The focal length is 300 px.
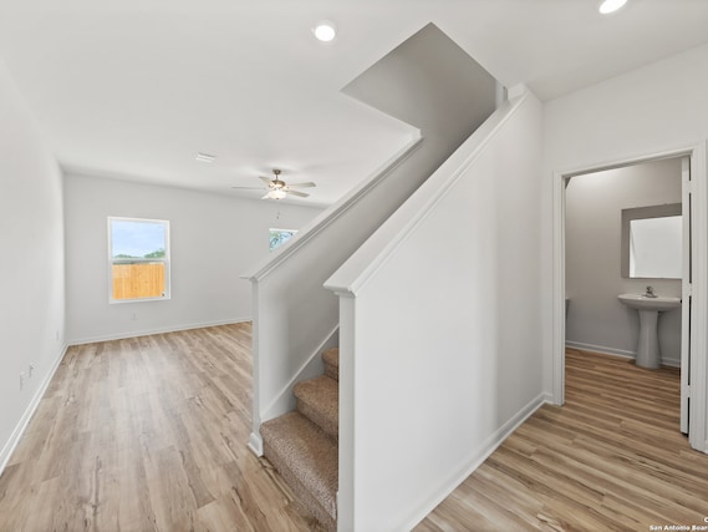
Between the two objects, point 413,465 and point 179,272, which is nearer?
point 413,465

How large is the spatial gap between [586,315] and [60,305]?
23.3 ft

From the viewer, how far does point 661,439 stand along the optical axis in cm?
201

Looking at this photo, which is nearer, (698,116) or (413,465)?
(413,465)

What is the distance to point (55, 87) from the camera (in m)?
2.36

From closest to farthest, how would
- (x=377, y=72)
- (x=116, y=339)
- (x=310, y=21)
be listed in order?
(x=310, y=21) < (x=377, y=72) < (x=116, y=339)

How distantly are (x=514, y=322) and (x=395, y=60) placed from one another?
2.45 meters

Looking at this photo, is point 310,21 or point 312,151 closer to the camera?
point 310,21

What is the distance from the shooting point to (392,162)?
2702mm

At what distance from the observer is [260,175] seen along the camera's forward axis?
15.7 feet

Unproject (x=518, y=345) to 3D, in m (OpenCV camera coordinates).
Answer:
(1.23, 0.59, 2.21)

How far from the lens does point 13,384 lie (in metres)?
2.16

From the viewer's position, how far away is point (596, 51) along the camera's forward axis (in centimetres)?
194

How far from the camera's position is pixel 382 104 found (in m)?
2.76

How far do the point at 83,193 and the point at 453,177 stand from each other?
18.5 feet

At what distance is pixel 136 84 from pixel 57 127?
58.5 inches

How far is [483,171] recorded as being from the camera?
1.88m

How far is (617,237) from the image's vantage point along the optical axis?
3760mm

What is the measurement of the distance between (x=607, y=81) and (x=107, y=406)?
4874mm

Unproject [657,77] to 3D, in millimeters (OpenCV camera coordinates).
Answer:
(2089, -1290, 2021)

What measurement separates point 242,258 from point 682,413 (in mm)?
6475

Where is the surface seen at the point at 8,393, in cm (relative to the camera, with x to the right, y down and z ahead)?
(-233, 86, 206)

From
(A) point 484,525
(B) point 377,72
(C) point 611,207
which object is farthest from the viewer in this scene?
(C) point 611,207
